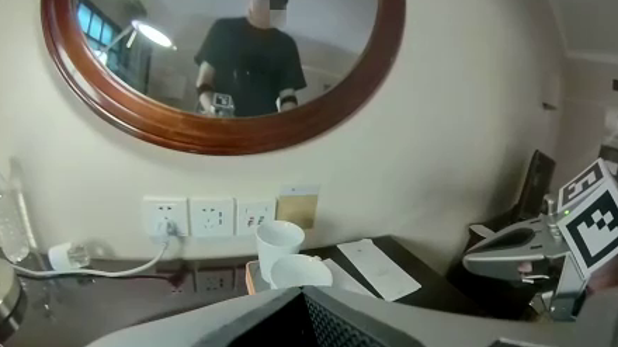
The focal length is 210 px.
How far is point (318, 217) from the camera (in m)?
0.536
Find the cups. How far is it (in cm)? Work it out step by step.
Position in the image: (302, 271)
Endpoints: (271, 272), (328, 269)
Apparent size = √((328 − 271)² + (272 − 269)²) = 57 px
Physical size ≈ 8.2 cm
Depth = focal length × physical size ÷ apparent size = 210 × 8.2 ÷ 57 = 30.2 cm
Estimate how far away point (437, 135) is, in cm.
62.6
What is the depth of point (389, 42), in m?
0.450
